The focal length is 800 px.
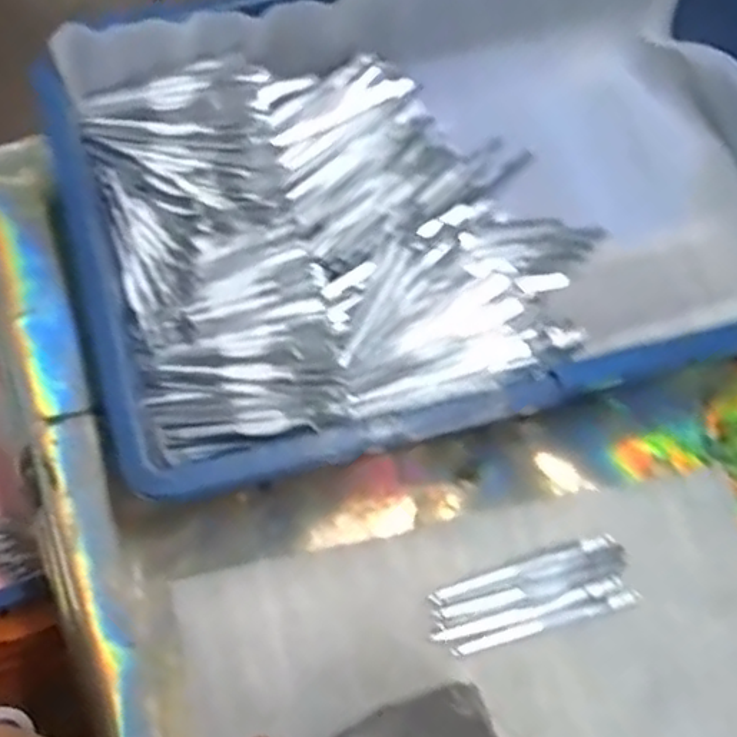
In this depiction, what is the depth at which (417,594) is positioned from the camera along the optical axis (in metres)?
0.42

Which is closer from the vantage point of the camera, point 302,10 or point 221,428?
point 221,428

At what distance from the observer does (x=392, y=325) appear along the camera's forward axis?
0.45 meters

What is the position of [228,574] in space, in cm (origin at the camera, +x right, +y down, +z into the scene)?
(-7.6, 11.1, 41.6)

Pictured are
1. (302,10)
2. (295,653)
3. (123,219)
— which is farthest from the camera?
(302,10)

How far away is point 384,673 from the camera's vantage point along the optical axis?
0.40 meters

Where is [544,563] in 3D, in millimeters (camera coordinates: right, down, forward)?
(96, 108, 438)

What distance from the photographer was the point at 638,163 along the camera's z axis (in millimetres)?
559

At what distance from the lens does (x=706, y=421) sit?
1.619 feet

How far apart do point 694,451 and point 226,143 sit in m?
0.33

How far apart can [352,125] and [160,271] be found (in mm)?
163

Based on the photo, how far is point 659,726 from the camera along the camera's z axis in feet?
1.34

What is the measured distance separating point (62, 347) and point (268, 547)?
170 millimetres

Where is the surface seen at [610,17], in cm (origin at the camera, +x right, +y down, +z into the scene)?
(15.3, -22.3, 56.2)

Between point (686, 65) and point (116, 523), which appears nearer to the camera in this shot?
point (116, 523)

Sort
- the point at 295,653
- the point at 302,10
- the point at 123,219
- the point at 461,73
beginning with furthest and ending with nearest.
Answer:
1. the point at 461,73
2. the point at 302,10
3. the point at 123,219
4. the point at 295,653

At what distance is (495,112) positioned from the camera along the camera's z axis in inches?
22.01

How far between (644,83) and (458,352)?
250 millimetres

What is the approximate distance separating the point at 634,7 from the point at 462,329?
0.27 m

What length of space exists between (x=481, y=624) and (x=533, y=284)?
196 millimetres

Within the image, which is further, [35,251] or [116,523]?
[35,251]

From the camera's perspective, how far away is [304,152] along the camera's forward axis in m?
0.52

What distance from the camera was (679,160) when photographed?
55.7cm
